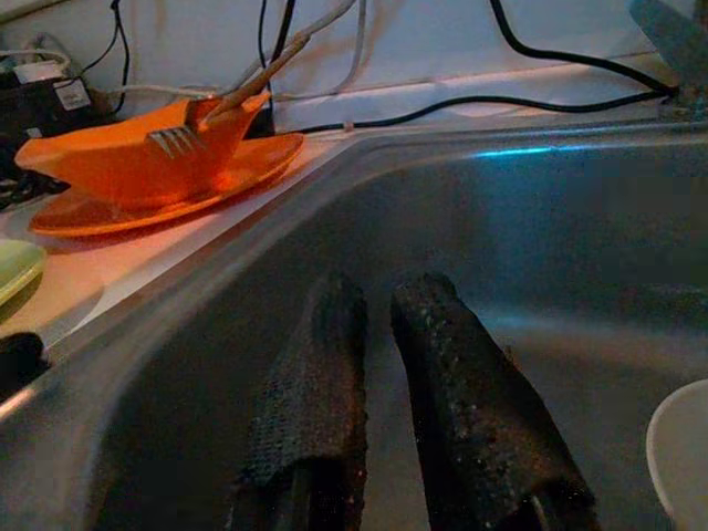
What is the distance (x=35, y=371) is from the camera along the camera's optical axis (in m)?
0.172

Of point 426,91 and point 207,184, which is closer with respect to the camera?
point 207,184

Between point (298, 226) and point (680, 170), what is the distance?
259 millimetres

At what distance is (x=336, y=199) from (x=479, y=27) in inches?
8.56

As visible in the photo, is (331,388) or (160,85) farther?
(160,85)

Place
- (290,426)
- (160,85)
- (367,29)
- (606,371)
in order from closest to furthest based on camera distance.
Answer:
(290,426) < (606,371) < (367,29) < (160,85)

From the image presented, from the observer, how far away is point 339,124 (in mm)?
469

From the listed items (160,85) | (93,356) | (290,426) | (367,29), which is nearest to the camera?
(290,426)

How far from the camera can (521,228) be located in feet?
1.152

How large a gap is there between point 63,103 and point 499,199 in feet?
1.848

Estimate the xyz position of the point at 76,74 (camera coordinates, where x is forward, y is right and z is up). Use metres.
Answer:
(0.627, -0.395, 0.265)

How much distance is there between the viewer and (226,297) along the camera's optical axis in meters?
0.230

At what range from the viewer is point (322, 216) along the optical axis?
0.305m

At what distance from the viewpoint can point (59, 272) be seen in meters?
0.273

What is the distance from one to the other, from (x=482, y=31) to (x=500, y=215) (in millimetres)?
172

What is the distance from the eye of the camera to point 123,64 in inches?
23.04

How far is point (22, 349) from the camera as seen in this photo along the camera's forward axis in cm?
16.8

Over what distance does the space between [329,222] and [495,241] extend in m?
0.144

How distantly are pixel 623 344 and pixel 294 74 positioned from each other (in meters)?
0.416

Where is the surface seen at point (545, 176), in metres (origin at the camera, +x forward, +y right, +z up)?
(0.330, 0.146, 0.063)

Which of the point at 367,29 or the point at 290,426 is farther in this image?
the point at 367,29

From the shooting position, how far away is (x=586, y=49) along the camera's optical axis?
1.185 feet

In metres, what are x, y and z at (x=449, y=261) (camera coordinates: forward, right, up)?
(0.371, 0.082, -0.002)
